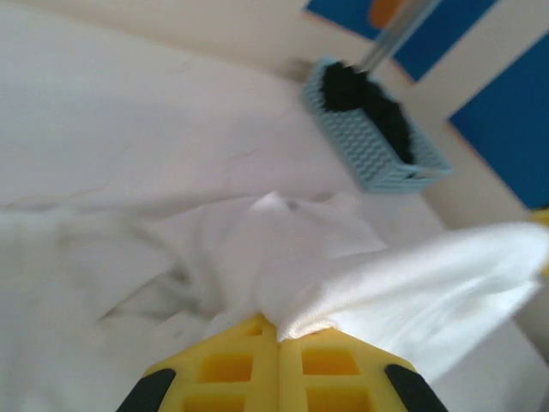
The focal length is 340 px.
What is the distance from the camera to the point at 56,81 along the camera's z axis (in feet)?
1.172

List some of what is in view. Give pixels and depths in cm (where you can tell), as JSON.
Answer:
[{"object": "t-shirt", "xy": [283, 267]}, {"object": "black garment", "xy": [368, 102], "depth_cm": 56.4}, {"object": "basket", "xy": [377, 167], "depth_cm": 56.2}]

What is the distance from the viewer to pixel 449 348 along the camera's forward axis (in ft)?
0.481

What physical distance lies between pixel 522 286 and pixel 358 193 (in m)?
0.425

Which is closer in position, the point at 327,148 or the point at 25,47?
the point at 25,47

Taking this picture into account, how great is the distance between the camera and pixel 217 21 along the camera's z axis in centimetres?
55.0

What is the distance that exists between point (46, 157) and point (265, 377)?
0.322 m

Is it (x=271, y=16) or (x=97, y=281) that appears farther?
(x=271, y=16)

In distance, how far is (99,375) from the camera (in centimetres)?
19.2

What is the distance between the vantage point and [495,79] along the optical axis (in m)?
0.653

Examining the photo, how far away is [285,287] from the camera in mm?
85

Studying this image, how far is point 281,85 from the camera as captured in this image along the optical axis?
2.195 ft

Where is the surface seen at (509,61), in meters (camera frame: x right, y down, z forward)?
(0.447, -0.274, 0.635)

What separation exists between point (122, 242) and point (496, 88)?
0.725 metres

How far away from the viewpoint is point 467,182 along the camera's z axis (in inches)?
27.48

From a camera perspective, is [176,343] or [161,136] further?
[161,136]

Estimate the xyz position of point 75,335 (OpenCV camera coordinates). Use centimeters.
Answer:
(-11.8, 7.7, 19.9)

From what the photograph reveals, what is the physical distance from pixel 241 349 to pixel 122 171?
1.012 feet
